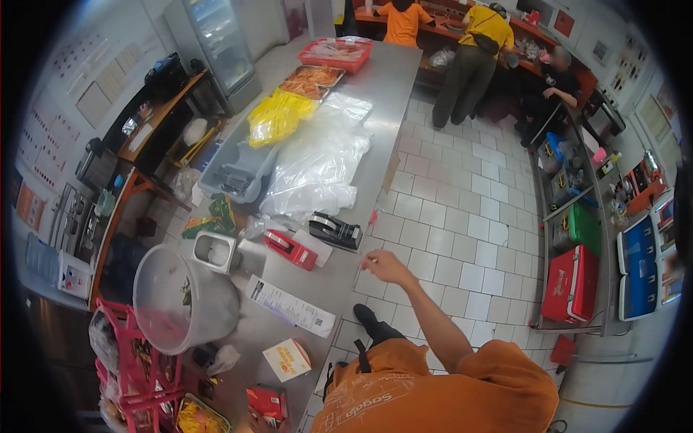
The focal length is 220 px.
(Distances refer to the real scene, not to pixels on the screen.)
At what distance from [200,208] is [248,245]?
1.317 meters

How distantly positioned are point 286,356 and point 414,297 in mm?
397

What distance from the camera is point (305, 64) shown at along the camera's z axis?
3.448ft

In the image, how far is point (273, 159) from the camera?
767 millimetres

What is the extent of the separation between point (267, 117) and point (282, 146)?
0.460ft

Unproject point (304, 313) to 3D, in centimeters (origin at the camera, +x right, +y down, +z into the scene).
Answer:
(-14.1, 30.4, 60.4)

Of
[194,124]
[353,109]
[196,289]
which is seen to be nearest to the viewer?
[196,289]

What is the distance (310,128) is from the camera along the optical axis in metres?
0.837

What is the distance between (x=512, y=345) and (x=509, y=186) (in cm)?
194.9

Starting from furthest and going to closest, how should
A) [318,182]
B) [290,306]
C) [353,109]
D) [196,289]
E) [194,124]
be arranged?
1. [194,124]
2. [353,109]
3. [318,182]
4. [290,306]
5. [196,289]

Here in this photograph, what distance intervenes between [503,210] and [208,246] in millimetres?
2081

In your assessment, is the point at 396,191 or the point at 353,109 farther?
the point at 396,191

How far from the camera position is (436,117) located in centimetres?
190.9

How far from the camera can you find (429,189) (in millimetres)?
1729

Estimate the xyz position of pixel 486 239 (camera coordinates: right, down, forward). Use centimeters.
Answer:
(105.6, 21.5, 151.8)

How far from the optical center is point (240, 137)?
0.840 metres

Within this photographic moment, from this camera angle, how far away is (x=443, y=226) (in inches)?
62.30

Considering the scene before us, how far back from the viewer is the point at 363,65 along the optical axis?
1.110 meters

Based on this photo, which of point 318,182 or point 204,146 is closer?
point 318,182

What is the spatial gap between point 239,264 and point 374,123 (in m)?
0.773

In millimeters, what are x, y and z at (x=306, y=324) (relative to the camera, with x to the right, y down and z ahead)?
(-136, 336, 591)

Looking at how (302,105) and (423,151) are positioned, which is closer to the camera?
(302,105)

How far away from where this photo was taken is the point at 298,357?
51.0 centimetres
